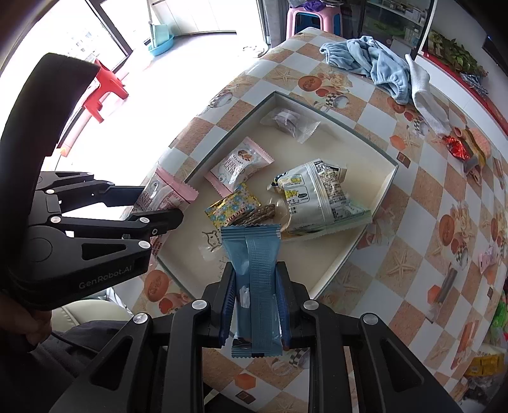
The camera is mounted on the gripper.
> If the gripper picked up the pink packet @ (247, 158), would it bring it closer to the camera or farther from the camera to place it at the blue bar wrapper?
closer
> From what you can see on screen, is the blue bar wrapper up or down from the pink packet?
down
